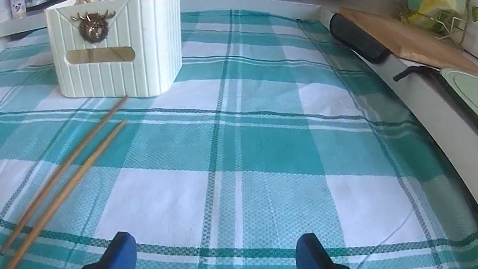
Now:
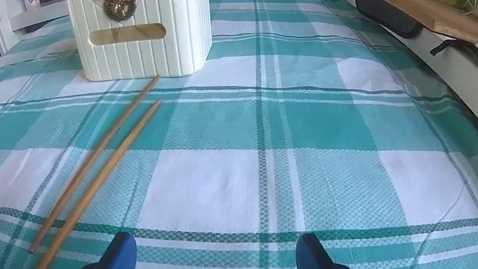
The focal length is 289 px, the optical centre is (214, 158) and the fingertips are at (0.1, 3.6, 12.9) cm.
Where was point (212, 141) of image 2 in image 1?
[168, 162]
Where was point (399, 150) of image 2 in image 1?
[348, 174]
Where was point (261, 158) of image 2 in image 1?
[211, 179]
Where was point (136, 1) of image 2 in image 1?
[109, 24]
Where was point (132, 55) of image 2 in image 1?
[104, 75]
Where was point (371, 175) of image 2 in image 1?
[314, 198]
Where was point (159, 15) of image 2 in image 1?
[129, 39]
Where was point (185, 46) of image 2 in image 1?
[153, 69]
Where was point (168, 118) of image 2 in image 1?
[131, 138]
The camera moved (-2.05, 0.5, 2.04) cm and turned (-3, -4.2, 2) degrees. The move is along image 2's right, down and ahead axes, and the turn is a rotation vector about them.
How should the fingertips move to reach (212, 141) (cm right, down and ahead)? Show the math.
In image 1: (168, 162)
Lens distortion: small
Corrected for the turn = (168, 162) rotated by (3, 4.2, -2) degrees = (189, 148)
Disparity in x = 189 - 212 = -23 px
Pixels from centre = 189 - 214 = -25 px
Depth = (focal length × move right - pixels from centre × move ahead) / disparity = (289 × (-2.05) - (-25) × 2.04) / (-23) = (-592.45 - (-51)) / (-23) = -541.45 / (-23) = 23.5 cm
Right of the camera = (x - centre x) × depth / focal length = (212 - 214) × 23.5 / 289 = -0.2 cm
Down from the camera = (y - centre y) × depth / focal length = (141 - 158) × 23.5 / 289 = -1.4 cm
From the fingertips = (right, down, depth) - fingertips = (-0.2, -1.4, 23.5) - (0.1, 3.6, 12.9) = (-0.3, -5.0, 10.6) cm
Would the fingertips close on that exact spot? no
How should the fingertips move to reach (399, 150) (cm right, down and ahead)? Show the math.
In image 1: (348, 174)
Lens distortion: too large to triangulate
Depth ≈ 20.8 cm
Right of the camera ≈ 15.7 cm
Down from the camera ≈ -0.7 cm
From the fingertips = (right, down, depth) - fingertips = (15.7, -0.7, 20.8) - (0.1, 3.6, 12.9) = (15.6, -4.3, 7.9) cm
Would the fingertips close on that exact spot? no
